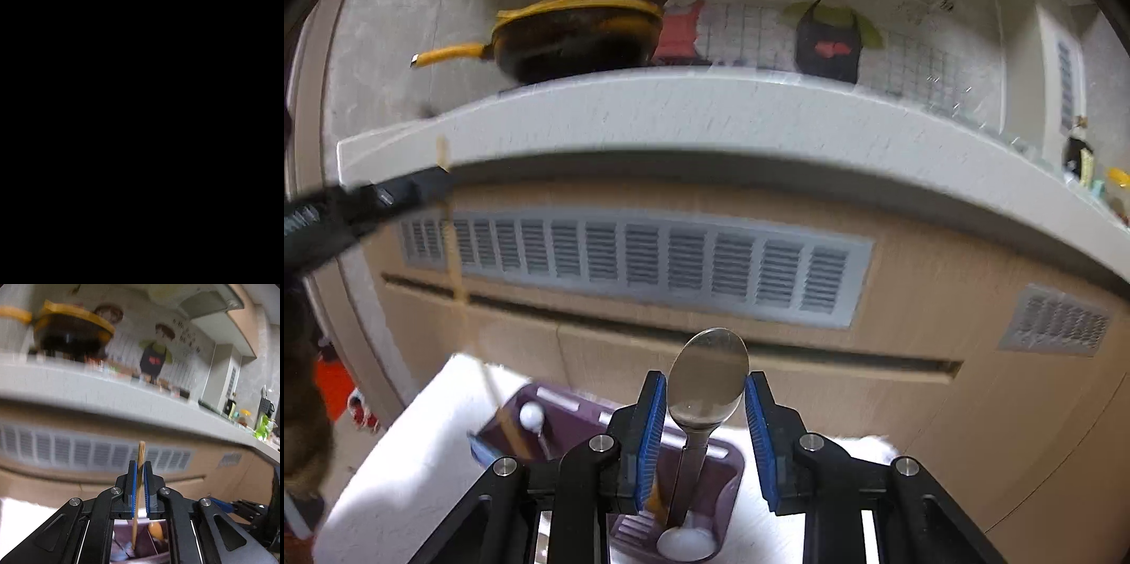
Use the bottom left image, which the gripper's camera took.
Say the depth of the purple utensil holder at (145, 542).

18.1 centimetres

In this picture, how far from the camera is pixel (84, 401)?

16.1 centimetres

From where this photo was taken, how far away is pixel (242, 454)?

55.2 centimetres

What depth does the camera see pixel (232, 386) at?

87.5 centimetres

